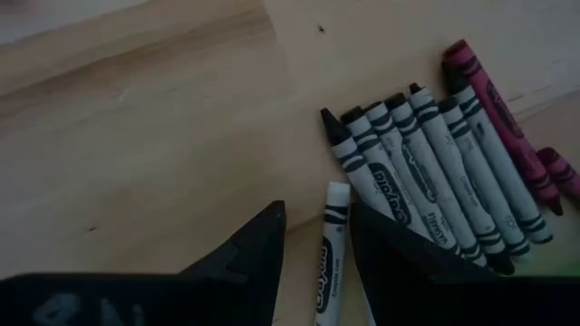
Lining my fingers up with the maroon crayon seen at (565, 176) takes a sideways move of 11.1 centimeters right.
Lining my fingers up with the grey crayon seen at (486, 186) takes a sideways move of 6.9 centimeters right.
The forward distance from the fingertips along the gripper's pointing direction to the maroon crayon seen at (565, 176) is 2.4 centimeters.
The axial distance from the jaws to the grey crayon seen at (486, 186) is 1.3 centimeters.
